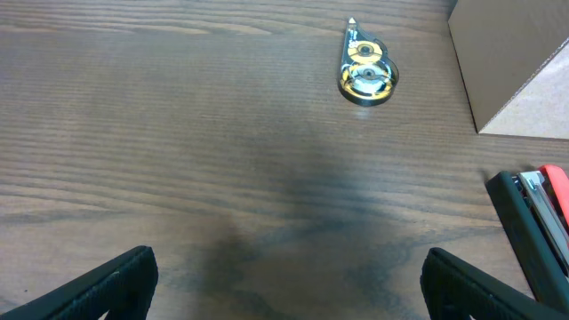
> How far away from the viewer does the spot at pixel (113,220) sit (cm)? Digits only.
18.8
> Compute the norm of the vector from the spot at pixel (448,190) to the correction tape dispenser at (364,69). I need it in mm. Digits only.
111
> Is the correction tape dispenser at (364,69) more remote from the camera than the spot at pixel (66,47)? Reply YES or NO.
NO
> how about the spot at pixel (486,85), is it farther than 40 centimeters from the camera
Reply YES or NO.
NO
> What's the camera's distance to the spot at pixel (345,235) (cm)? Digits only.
18.1
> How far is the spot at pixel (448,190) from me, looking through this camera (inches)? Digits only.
7.6
